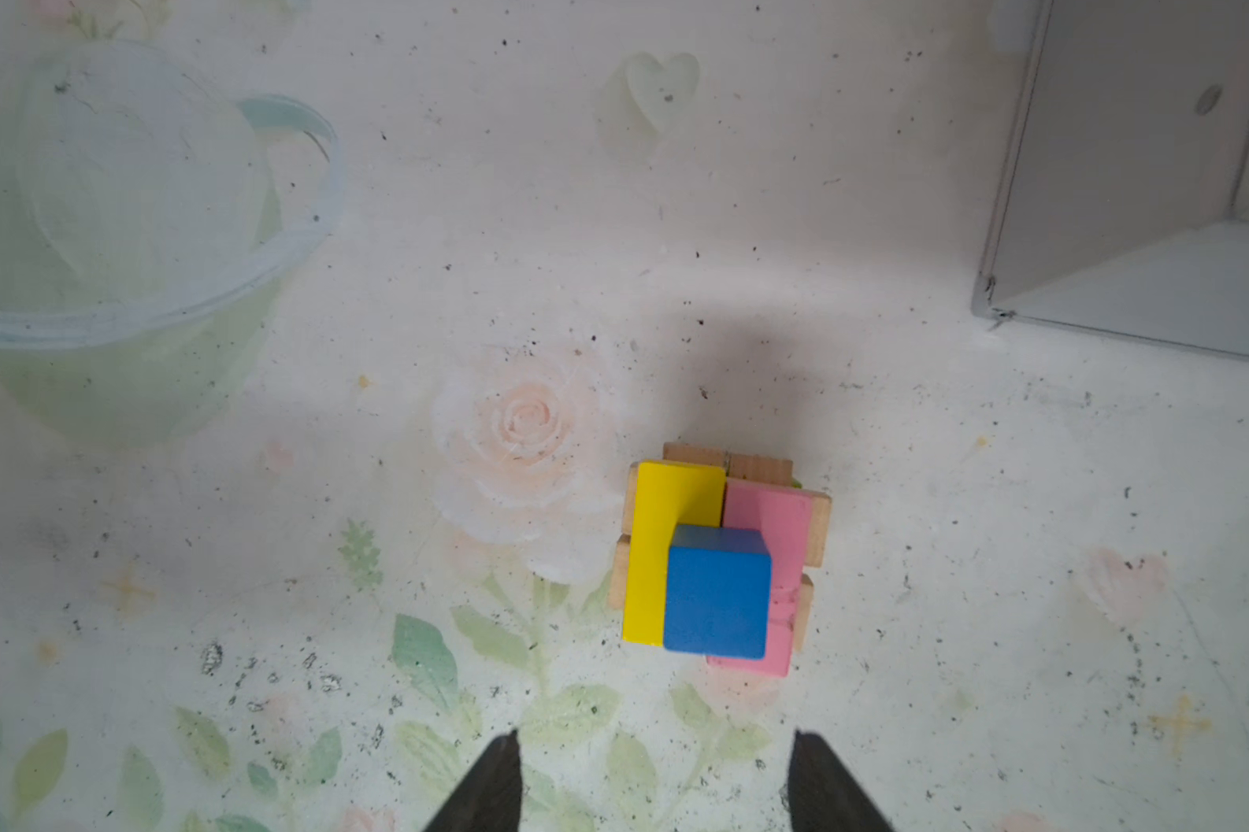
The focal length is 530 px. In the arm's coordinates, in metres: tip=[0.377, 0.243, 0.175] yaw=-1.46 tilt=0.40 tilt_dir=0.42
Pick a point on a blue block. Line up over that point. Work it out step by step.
Blue block: at (720, 558)
Spot straight below the gripper: (676, 631)
Offset right in the image ≈ 0.012 m
Offset up in the image ≈ 0.020 m
Image right, in the arm's axes = (cos(yaw), sin(yaw)) = (cos(-1.46), sin(-1.46)) = (0.111, -0.994)
Image up, in the arm's axes = (-sin(yaw), cos(yaw)) = (0.994, 0.111)
Move = offset right × image right + offset up × image up = 0.012 × (0.111, -0.994) + 0.020 × (0.994, 0.111) = (0.021, -0.010) m
Goal = tip + move = (0.377, 0.243) + (0.021, -0.010) = (0.398, 0.233) m
Distance to move = √(0.021² + (-0.010)²) = 0.023 m
Lined up to begin with (within 0.02 m)? 0.023 ≥ 0.02, so no
